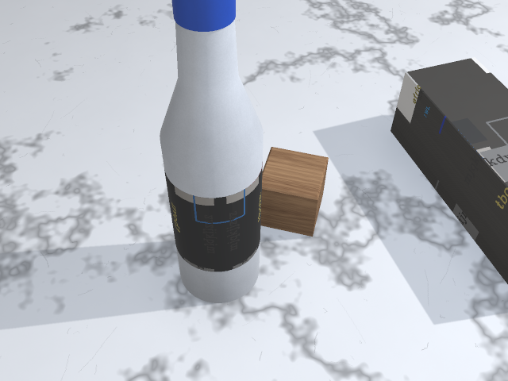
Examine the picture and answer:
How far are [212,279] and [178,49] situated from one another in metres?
0.170

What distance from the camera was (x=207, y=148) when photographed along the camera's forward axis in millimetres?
302

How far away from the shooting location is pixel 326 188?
48.7 cm

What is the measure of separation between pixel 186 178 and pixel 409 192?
240mm

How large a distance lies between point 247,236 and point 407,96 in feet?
0.717

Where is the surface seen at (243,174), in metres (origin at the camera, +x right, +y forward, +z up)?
(-0.006, 0.320, 0.009)

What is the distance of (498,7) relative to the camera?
0.694 meters

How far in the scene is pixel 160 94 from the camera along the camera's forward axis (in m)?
0.571

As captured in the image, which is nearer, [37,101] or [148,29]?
[37,101]

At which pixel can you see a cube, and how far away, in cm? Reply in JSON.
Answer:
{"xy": [292, 190], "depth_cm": 42.1}

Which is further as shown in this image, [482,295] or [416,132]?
[416,132]

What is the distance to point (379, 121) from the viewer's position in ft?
1.797

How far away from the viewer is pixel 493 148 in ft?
1.387

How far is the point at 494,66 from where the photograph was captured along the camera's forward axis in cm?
61.1

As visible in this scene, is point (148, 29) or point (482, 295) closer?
point (482, 295)

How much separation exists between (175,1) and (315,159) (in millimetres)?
214

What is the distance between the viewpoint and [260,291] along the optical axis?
0.417 m

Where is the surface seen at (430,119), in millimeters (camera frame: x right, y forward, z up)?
(146, 467, 59)
